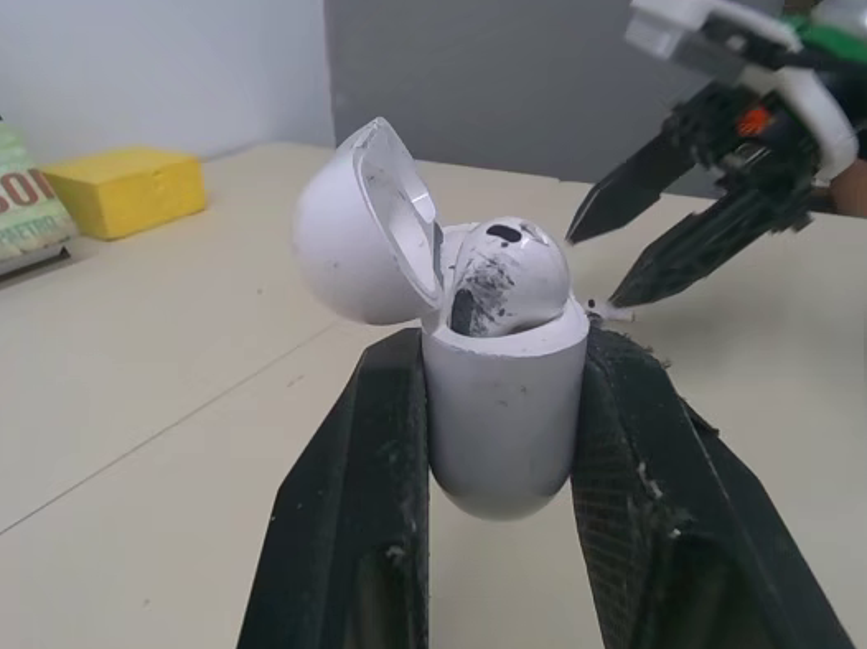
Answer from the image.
### Find the depth of the lid. Measure in cm. A rough figure will do. Number only.
7

### width of the lid? Measure in cm. A rough figure will do. Number only.
2

